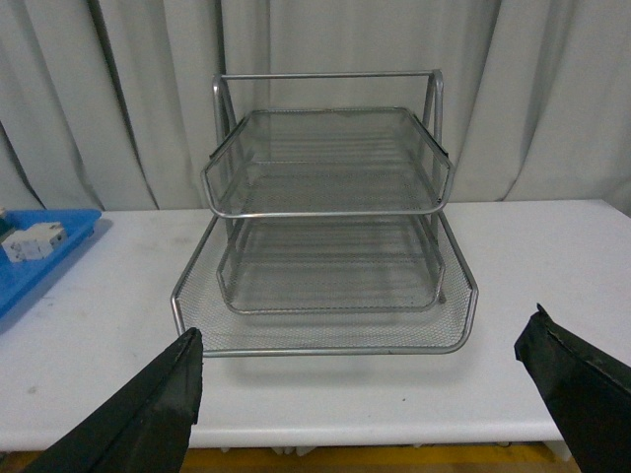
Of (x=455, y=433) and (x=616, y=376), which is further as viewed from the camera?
(x=455, y=433)

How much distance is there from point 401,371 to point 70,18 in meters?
0.665

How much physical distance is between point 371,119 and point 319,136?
0.093 metres

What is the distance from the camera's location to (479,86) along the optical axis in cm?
63.9

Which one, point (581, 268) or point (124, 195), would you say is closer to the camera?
point (581, 268)

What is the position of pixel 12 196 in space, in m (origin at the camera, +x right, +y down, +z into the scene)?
(-0.583, -0.086, 0.746)

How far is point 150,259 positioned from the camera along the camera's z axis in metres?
0.624

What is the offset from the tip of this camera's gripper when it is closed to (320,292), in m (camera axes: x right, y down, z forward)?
(-0.001, 0.048, 0.442)

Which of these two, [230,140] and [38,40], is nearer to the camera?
[230,140]

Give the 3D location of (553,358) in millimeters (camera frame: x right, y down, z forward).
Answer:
(54, 27, 89)

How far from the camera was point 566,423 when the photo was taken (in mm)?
86

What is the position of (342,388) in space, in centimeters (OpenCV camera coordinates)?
(2.8, 15.3, 40.6)

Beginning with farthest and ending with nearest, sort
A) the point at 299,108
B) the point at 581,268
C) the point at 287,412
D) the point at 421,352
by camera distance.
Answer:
1. the point at 299,108
2. the point at 581,268
3. the point at 287,412
4. the point at 421,352

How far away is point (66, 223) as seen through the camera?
2.305ft

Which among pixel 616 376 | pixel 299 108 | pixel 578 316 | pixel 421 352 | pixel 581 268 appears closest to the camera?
pixel 616 376

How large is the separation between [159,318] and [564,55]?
0.707 m

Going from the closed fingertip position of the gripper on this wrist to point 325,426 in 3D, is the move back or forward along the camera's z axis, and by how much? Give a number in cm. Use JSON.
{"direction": "forward", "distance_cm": 27.0}

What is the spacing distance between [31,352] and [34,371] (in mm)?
36

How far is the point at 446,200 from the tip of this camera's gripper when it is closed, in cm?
32.8

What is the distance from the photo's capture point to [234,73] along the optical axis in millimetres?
615

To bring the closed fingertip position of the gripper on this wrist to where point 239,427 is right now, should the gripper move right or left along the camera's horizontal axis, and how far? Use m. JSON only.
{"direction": "left", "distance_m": 0.081}

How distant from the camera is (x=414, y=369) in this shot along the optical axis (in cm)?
42.7

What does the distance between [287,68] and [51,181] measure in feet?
1.611

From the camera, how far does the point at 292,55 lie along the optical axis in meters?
0.612

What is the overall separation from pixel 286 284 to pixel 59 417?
297 millimetres

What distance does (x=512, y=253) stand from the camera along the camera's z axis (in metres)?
0.616

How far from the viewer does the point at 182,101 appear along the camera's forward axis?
0.628m
